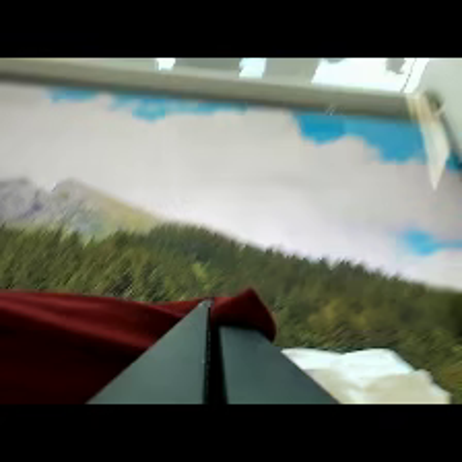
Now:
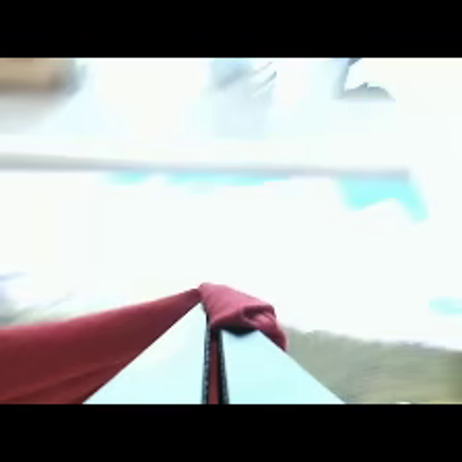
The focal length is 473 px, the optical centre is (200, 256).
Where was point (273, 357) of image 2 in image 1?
on the gripper
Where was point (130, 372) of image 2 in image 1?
on the gripper
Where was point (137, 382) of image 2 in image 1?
on the gripper
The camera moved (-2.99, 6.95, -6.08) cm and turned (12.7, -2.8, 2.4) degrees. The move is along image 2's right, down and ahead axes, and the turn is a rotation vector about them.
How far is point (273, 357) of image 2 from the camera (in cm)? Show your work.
In image 1: it moves with the camera, so can't triangulate
Depth ≈ 12.0 cm
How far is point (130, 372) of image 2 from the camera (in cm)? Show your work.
In image 1: it moves with the camera, so can't triangulate
Depth ≈ 11.1 cm
